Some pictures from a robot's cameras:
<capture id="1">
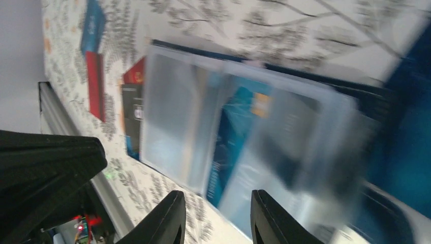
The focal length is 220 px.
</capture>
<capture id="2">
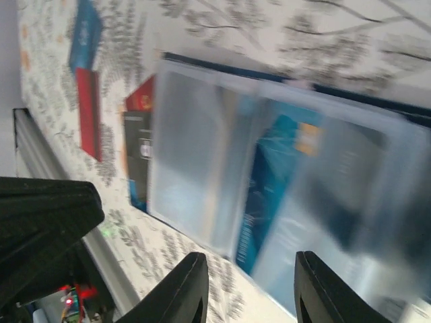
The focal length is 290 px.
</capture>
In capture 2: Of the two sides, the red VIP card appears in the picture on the left.
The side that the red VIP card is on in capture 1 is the left.
